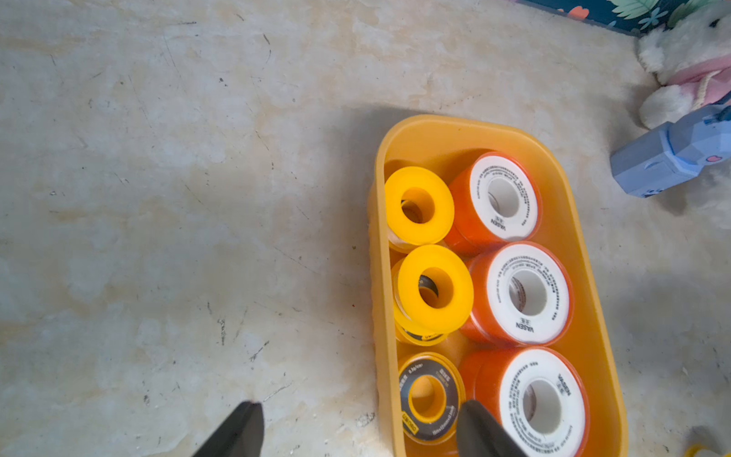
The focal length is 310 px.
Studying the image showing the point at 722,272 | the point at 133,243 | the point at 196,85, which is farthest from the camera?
the point at 722,272

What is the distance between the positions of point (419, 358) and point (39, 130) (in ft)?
1.026

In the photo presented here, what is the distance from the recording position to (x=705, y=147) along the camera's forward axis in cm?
29.6

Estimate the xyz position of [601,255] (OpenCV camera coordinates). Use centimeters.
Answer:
(25.2, 2.7, 32.5)

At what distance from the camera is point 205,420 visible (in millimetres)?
193

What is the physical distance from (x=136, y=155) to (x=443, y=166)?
24.4 centimetres

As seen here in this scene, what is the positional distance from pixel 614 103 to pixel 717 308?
0.853 feet

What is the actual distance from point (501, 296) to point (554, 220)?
84 millimetres

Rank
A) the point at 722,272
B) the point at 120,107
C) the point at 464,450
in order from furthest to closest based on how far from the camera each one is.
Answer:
the point at 722,272
the point at 120,107
the point at 464,450

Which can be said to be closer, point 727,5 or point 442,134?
point 442,134

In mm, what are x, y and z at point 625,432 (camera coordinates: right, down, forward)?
(169, 124, 193)

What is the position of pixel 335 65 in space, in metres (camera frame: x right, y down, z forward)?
(-0.030, -0.150, 0.308)

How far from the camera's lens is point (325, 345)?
0.740 ft

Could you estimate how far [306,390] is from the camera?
0.214m

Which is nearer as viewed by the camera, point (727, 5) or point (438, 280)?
point (438, 280)

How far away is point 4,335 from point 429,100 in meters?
0.369

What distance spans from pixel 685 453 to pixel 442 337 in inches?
10.93

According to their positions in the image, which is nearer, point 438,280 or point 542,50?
point 438,280

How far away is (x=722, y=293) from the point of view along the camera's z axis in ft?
1.170

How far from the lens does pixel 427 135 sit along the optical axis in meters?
0.239

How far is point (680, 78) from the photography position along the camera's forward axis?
41.7cm

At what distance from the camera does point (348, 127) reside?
0.951ft

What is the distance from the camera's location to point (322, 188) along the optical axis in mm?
263
